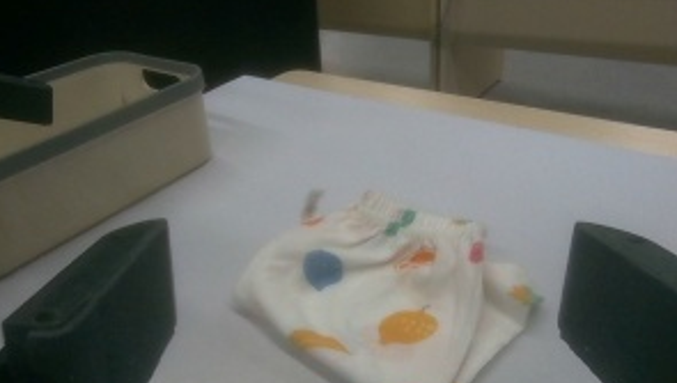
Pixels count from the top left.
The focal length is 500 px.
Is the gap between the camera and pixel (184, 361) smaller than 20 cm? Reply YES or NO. NO.
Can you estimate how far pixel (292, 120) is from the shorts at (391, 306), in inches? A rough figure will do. Best guess: 13 in.
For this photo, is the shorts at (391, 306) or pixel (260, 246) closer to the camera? the shorts at (391, 306)
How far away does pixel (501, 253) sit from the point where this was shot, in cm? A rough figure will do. 35 cm or so.
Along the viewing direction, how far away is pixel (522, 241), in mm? Approximately 357 mm.
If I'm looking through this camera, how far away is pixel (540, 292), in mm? Approximately 314 mm.
